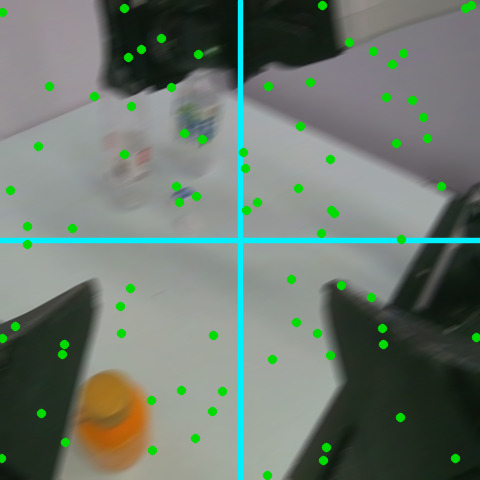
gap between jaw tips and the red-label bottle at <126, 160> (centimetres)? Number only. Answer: 44.1
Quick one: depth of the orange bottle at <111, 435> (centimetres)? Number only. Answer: 32.3
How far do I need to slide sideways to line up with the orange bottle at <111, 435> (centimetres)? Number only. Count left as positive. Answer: 8.4
